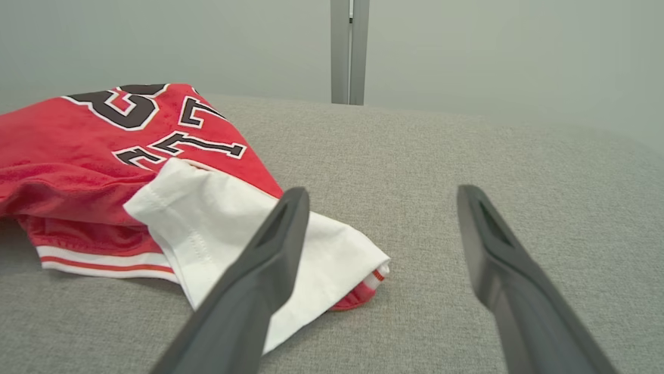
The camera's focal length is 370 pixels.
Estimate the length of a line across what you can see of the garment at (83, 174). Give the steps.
True size ≈ 13.0 cm
Opposite edges: (73, 272), (93, 92)
Size in the image = √((93 − 73)² + (272 − 92)²) = 181 px
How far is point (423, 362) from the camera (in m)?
0.21
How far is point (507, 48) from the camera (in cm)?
72.5
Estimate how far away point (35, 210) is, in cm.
22.2
